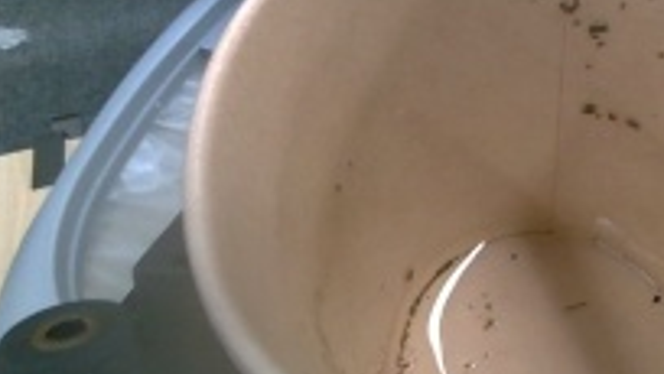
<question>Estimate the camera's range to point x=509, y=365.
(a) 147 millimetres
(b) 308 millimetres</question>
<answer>a</answer>
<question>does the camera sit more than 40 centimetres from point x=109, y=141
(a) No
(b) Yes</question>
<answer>a</answer>
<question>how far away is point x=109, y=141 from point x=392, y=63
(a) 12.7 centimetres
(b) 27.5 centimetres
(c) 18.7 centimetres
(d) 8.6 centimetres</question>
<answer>a</answer>
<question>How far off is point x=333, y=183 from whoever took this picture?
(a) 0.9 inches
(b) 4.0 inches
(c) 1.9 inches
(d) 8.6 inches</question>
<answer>b</answer>
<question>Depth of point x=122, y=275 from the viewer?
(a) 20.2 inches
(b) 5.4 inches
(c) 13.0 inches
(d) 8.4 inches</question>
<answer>d</answer>
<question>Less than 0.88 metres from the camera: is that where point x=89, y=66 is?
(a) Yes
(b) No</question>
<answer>b</answer>
